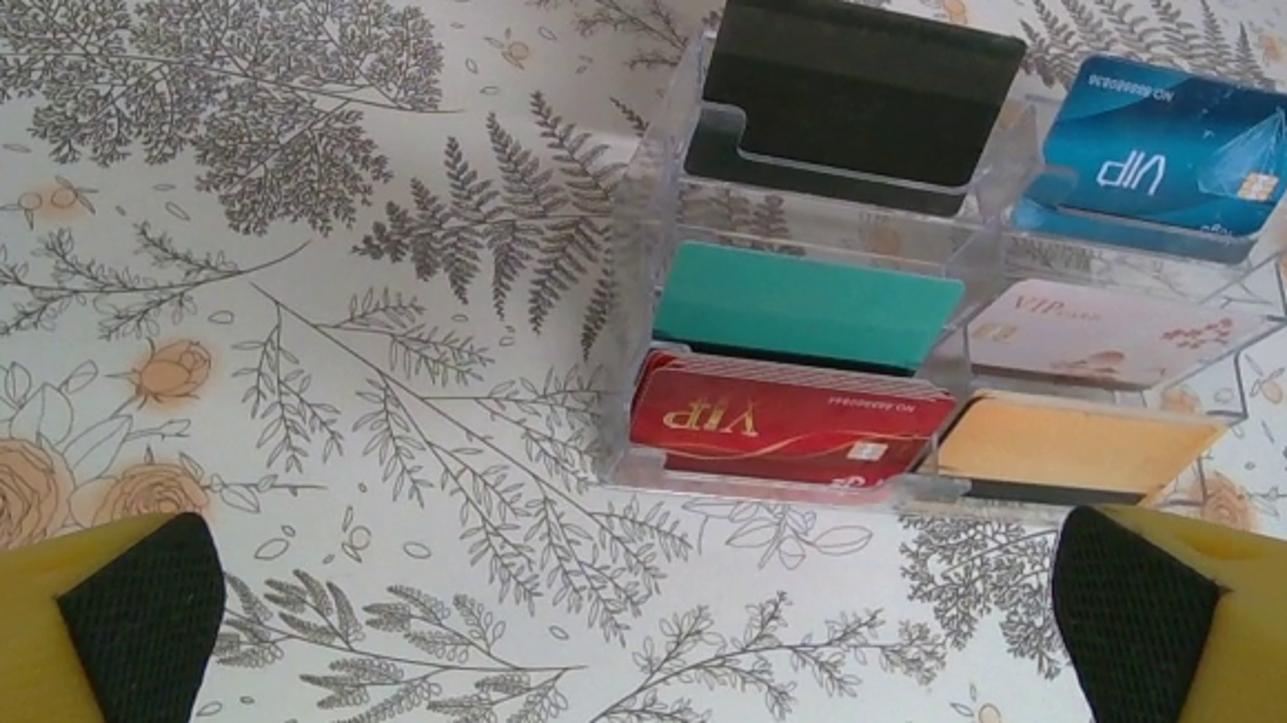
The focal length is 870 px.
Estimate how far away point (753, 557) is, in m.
0.27
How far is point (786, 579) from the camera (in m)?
0.27
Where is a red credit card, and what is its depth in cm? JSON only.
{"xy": [855, 429], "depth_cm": 25.4}
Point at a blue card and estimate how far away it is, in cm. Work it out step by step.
Pixel: (1159, 156)
Opposite edges: (1152, 248), (1188, 75)
Span in pixels = √((1188 - 1152)² + (248 - 75)²) = 177 px
Real span ≈ 5.4 cm
Distance from the camera = focal length · real span / span in pixels = 870 · 5.4 / 177 = 26.5 cm
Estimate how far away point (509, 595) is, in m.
0.25
